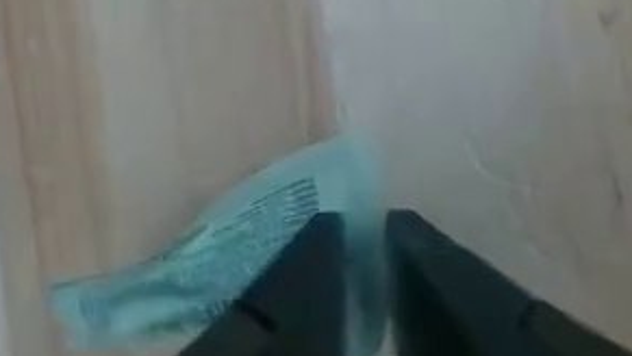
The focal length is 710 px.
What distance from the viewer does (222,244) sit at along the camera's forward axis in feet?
0.33

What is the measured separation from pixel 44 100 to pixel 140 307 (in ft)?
0.12

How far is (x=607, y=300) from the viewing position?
0.09m

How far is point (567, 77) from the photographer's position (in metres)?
0.09

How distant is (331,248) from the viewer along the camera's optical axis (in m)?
0.09

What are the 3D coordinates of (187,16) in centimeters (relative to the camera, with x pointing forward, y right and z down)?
(10.3, -1.9, -2.4)

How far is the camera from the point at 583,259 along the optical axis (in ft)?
0.30

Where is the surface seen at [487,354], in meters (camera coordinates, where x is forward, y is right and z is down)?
(0.069, 0.016, 0.017)

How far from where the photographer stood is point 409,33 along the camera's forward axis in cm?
9.1

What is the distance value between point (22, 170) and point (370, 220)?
2.27 inches

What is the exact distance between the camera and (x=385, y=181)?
0.09 meters

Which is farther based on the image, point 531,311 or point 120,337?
point 120,337

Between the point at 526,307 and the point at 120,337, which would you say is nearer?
the point at 526,307

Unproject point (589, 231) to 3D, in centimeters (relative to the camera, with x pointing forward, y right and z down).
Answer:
(9.0, 3.5, 0.7)

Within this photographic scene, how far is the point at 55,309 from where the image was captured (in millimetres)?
113

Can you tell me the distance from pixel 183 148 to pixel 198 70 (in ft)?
0.04

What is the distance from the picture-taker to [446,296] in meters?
0.08

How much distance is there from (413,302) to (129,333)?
0.147 feet

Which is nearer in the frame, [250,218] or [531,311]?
[531,311]

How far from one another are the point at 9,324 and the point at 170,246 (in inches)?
1.32

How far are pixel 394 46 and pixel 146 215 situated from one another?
0.146 ft
